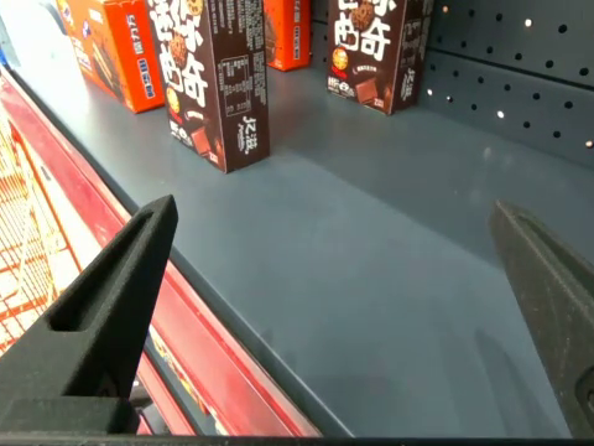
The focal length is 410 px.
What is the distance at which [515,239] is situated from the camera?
10.4 centimetres

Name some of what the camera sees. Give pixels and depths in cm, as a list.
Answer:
- grey shelf (408, 297): 24.0 cm

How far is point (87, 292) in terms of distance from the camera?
0.086 m

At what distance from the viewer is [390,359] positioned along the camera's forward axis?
0.209 meters

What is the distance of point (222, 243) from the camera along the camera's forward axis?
278mm

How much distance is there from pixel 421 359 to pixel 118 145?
13.18 inches

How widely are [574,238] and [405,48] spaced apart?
24.5cm

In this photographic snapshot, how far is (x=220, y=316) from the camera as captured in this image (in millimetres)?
239

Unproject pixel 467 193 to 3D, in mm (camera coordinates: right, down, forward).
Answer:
(138, -24, 323)

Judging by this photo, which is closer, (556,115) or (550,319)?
(550,319)

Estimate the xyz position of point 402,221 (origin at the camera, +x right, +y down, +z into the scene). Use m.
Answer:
(0.077, -0.001, 0.293)

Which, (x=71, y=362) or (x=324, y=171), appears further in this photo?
(x=324, y=171)

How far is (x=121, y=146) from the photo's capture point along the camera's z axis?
391 mm

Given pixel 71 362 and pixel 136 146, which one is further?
pixel 136 146

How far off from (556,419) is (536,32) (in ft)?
1.087

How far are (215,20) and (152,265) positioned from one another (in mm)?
244

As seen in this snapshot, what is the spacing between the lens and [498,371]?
0.203m

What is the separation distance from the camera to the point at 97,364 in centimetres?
7.3
